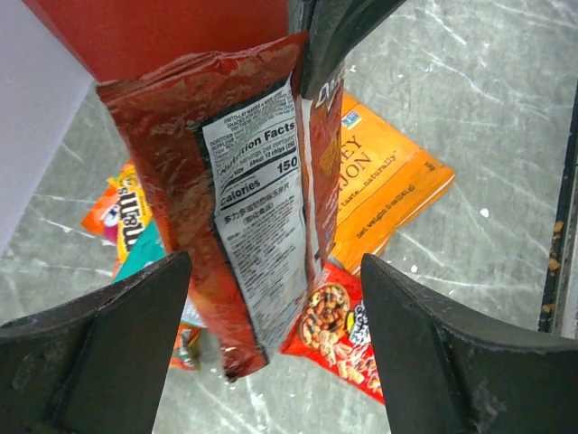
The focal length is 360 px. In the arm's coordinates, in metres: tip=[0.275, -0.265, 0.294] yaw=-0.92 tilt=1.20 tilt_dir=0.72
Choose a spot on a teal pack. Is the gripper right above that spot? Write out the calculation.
Teal pack: pixel (147, 250)
Where the gripper would land: (335, 310)
Offset right in the picture ~ -0.212 m
Offset up in the picture ~ 0.066 m
Picture right, in the arm's axes = (cos(yaw), sin(yaw)) = (cos(-0.92), sin(-0.92)) = (0.606, -0.796)
Picture up, in the arm's axes = (-sin(yaw), cos(yaw)) = (0.796, 0.606)
Move = offset right * picture right + offset up * picture up = -0.212 * (0.606, -0.796) + 0.066 * (0.796, 0.606) = (-0.076, 0.209) m
Goal = tip + move = (0.275, -0.265) + (-0.076, 0.209) = (0.199, -0.056) m
Length of the move = sqrt((-0.076)**2 + 0.209**2) = 0.222 m
Lined up (within 0.02 m)? 0.222 >= 0.02, so no
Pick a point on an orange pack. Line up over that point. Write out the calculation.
Orange pack: pixel (390, 180)
Where the gripper would land: (335, 310)
Offset right in the picture ~ 0.071 m
Offset up in the picture ~ 0.154 m
Picture right, in the arm's axes = (cos(yaw), sin(yaw)) = (cos(-0.92), sin(-0.92)) = (0.606, -0.796)
Picture up, in the arm's axes = (-sin(yaw), cos(yaw)) = (0.796, 0.606)
Move = offset right * picture right + offset up * picture up = 0.071 * (0.606, -0.796) + 0.154 * (0.796, 0.606) = (0.166, 0.037) m
Goal = tip + move = (0.275, -0.265) + (0.166, 0.037) = (0.441, -0.228) m
Length of the move = sqrt(0.166**2 + 0.037**2) = 0.170 m
Lined up before moving (within 0.02 m)? 0.170 >= 0.02, so no
